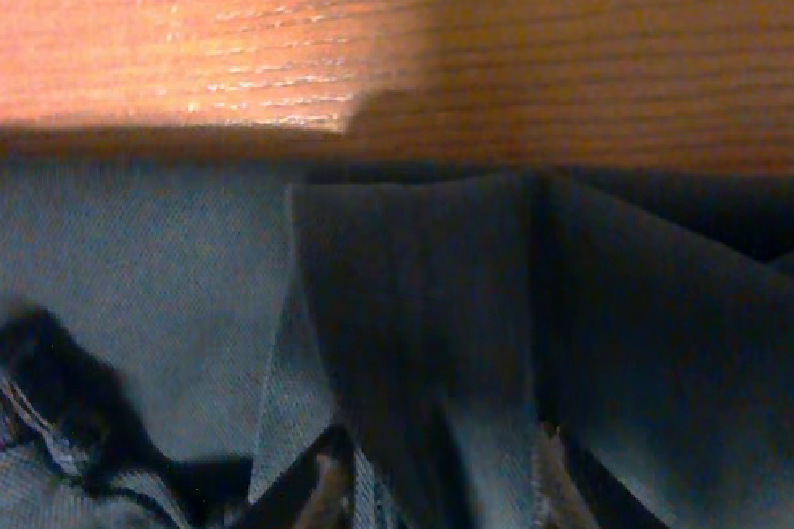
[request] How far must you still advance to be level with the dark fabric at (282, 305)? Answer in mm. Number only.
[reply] 15
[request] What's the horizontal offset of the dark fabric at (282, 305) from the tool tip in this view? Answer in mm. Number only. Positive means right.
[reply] -30
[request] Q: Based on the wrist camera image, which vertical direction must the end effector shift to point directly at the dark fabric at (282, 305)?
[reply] up
